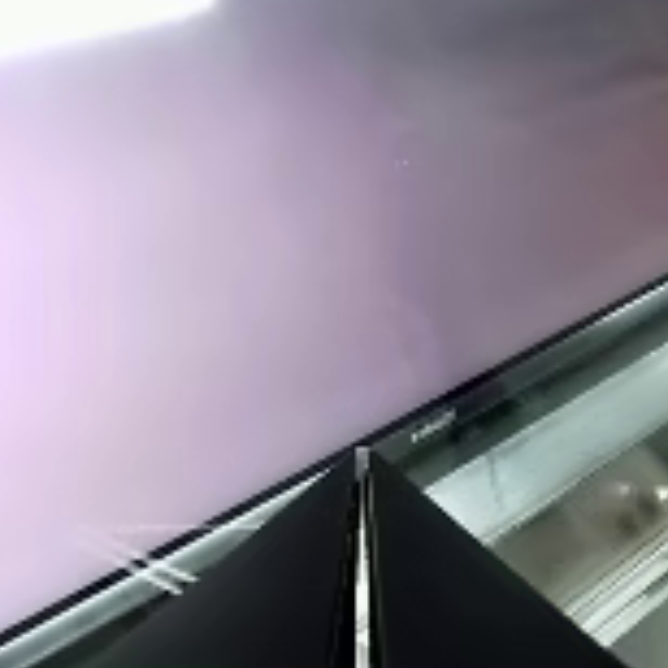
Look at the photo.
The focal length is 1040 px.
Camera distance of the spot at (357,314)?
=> 18.0in
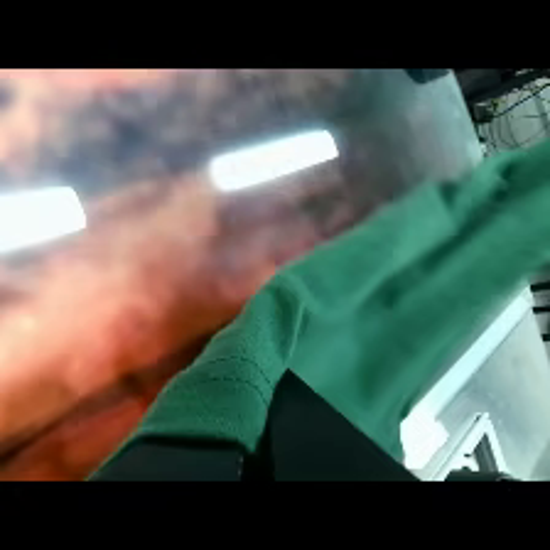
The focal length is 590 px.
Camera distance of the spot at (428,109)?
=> 38.3in
